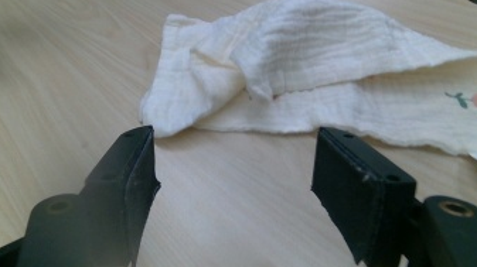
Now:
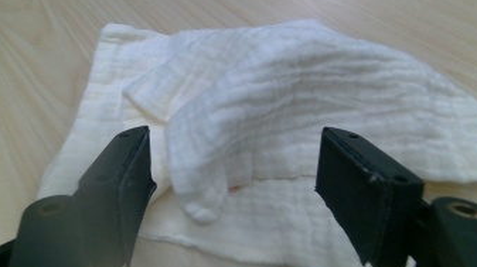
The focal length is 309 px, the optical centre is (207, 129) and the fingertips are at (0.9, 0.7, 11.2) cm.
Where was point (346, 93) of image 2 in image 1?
[338, 32]
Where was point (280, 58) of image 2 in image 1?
[298, 8]
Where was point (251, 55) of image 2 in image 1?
[280, 8]
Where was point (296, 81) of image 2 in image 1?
[307, 24]
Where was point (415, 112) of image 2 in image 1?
[381, 36]
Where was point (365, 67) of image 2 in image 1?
[348, 15]
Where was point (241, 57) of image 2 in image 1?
[274, 10]
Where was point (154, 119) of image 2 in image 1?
[215, 62]
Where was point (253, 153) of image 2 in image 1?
[284, 72]
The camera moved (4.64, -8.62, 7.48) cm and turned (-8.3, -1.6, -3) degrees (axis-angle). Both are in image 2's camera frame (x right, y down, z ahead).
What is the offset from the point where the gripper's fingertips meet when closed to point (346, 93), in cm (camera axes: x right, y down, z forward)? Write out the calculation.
Same point in image 1: (338, 32)
Lens distortion: small
Without the rotation = (338, 32) rotated by (8.3, 1.6, 3) degrees = (363, -14)
Disparity in y = -14 - 93 = -107 px
Pixels from centre = -14 - 129 = -143 px
Depth = (focal length * move down - pixels from centre * move ahead) / disparity = (309 * (-8.62) - (-143) * 7.48) / (-107) = (-2663.58 - (-1069.64)) / (-107) = -1593.94 / (-107) = 14.9 cm
Right of the camera = (x - centre x) * depth / focal length = (346 - 207) * 14.9 / 309 = 6.7 cm
Down from the camera = (y - centre y) * depth / focal length = (93 - 129) * 14.9 / 309 = -1.7 cm
Offset = (right, down, depth) - fingertips = (6.7, -1.7, 14.9) - (0.9, 0.7, 11.2) = (5.8, -2.4, 3.7) cm
Is that point where the fingertips would close? no
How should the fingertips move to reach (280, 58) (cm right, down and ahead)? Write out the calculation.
Same point in image 1: (298, 8)
Lens distortion: small
Without the rotation = (298, 8) rotated by (8.3, 1.6, 3) degrees = (322, -43)
Disparity in y = -43 - 58 = -101 px
Pixels from centre = -43 - 129 = -172 px
Depth = (focal length * move down - pixels from centre * move ahead) / disparity = (309 * (-8.62) - (-172) * 7.48) / (-101) = (-2663.58 - (-1286.56)) / (-101) = -1377.02 / (-101) = 13.6 cm
Right of the camera = (x - centre x) * depth / focal length = (280 - 207) * 13.6 / 309 = 3.2 cm
Down from the camera = (y - centre y) * depth / focal length = (58 - 129) * 13.6 / 309 = -3.1 cm
Offset = (right, down, depth) - fingertips = (3.2, -3.1, 13.6) - (0.9, 0.7, 11.2) = (2.3, -3.8, 2.4) cm
Is that point where the fingertips would close? no
